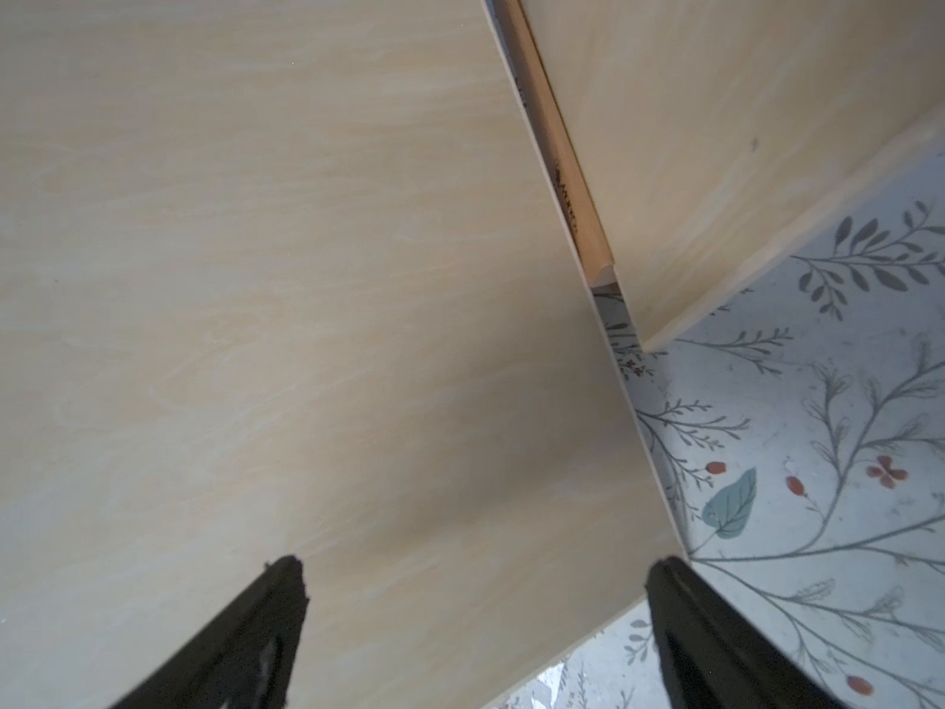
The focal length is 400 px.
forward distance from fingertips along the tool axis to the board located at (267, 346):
6.7 centimetres
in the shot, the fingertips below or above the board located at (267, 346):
Below
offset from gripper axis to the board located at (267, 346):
Left by 7.9 centimetres and up by 2.4 centimetres
